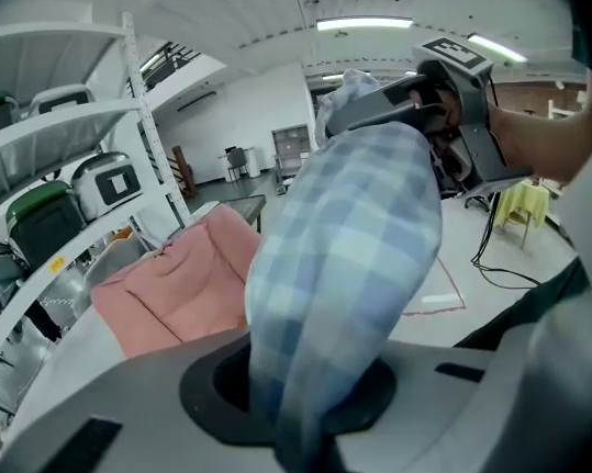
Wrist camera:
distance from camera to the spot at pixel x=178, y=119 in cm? 323
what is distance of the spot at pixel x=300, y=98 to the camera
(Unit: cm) 315
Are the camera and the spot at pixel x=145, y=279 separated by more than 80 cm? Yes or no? No.
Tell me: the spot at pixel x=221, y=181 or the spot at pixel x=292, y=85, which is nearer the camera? spot at pixel x=292, y=85
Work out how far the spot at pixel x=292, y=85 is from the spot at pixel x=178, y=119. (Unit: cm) 308
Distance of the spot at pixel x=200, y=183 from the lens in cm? 433
